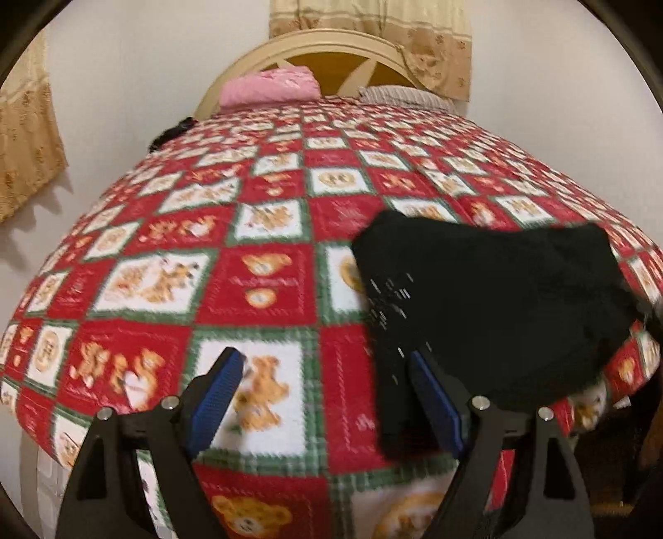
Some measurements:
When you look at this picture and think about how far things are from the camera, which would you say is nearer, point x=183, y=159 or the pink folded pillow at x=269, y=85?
Point x=183, y=159
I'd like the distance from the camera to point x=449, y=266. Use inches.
About 6.1 in
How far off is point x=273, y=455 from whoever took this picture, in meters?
About 0.116 m
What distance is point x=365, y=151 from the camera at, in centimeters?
About 43.6 cm
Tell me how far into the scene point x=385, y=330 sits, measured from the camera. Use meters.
About 0.142 m
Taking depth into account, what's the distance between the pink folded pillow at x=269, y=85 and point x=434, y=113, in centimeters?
About 90.7 cm
